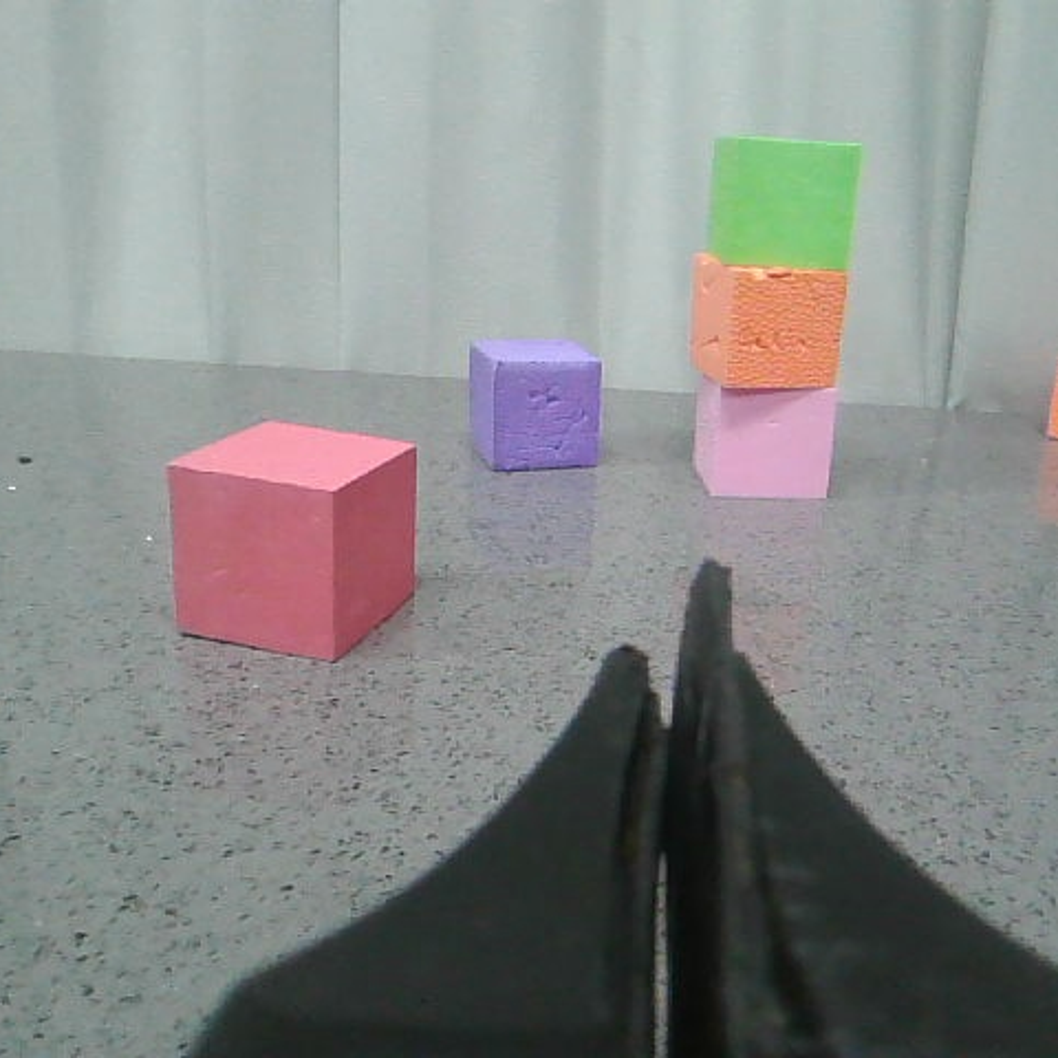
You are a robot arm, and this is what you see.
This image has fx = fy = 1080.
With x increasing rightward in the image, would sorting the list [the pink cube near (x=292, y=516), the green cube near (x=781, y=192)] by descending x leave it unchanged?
no
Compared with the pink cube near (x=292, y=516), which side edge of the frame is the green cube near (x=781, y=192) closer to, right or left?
right
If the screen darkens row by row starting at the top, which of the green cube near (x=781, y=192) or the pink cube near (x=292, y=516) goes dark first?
the green cube
